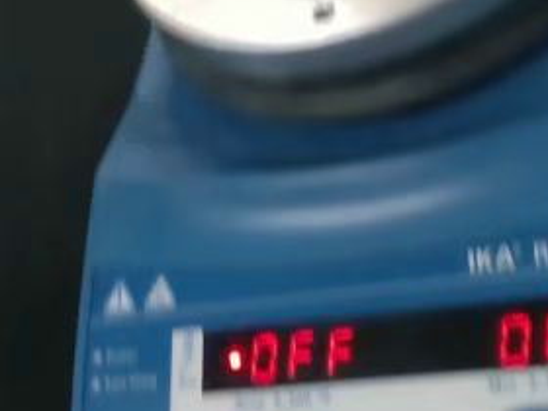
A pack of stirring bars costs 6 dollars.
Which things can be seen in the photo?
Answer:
A blue IKA lab device with a round pale metal plate on top, red lit digits on a dark panel and two warning triangles, against a dark background.
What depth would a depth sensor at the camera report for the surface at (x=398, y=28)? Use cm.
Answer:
28.6
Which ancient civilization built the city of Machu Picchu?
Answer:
Machu Picchu was built by the Inca in the fifteenth century.
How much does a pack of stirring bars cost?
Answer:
6 dollars
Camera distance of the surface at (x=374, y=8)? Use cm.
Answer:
28.9
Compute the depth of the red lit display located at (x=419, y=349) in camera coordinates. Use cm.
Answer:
27.7
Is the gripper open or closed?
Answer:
The gripper can't be seen in this photo, so there's no way to tell.
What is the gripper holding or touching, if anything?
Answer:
Nothing visible
